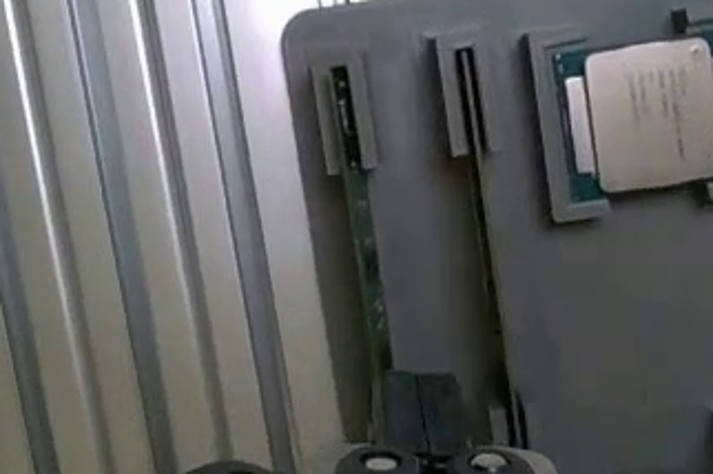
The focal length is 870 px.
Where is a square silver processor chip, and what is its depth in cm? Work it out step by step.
Position in the image: (652, 91)
Edge pixels: (646, 45), (664, 184)
Size in the image = √((664 - 646)² + (184 - 45)²) = 140 px
Actual size ≈ 4.1 cm
Distance = focal length × actual size / size in the image = 870 × 4.1 / 140 = 25.5 cm
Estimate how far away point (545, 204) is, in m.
0.274
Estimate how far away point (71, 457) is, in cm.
29.2
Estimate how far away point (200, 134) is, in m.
0.284
